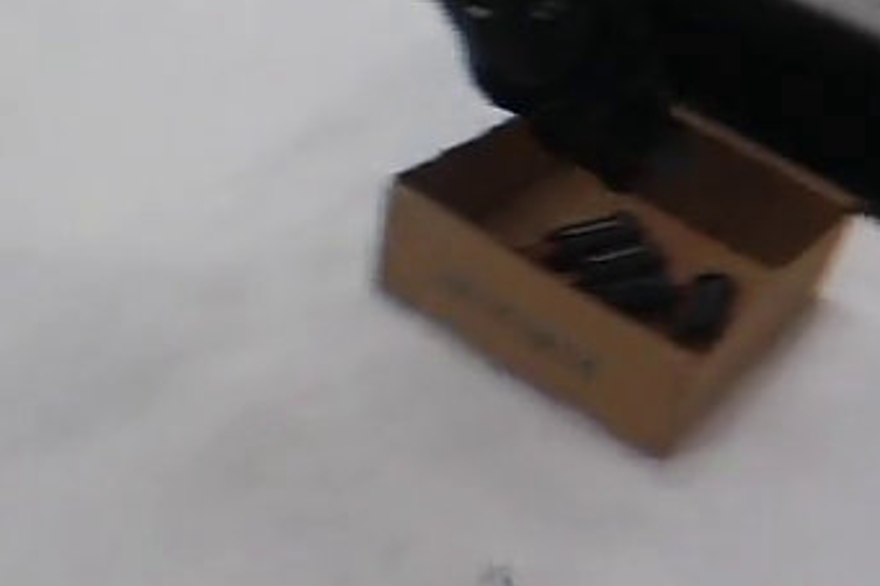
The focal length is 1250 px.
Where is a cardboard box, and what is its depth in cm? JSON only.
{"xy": [744, 212], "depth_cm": 59.1}
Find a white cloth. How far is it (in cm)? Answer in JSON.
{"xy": [130, 509], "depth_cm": 43.4}
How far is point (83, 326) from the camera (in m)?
0.492
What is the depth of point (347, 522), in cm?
45.0
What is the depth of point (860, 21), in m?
0.673
